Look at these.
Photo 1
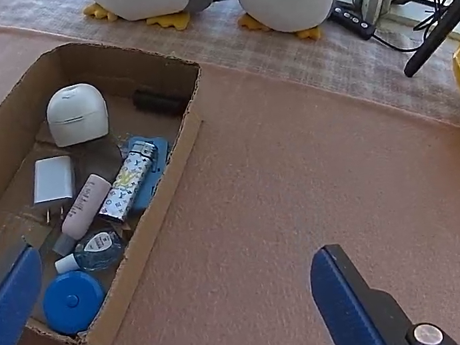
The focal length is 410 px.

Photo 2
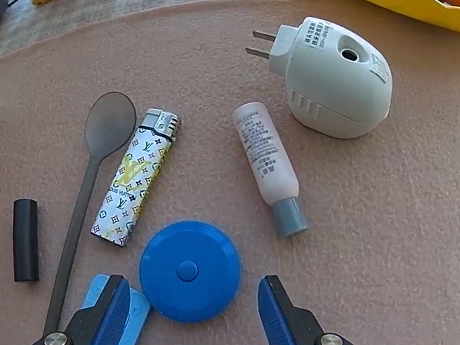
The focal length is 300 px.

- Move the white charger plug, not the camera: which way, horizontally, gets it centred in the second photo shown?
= left
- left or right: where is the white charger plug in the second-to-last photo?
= left
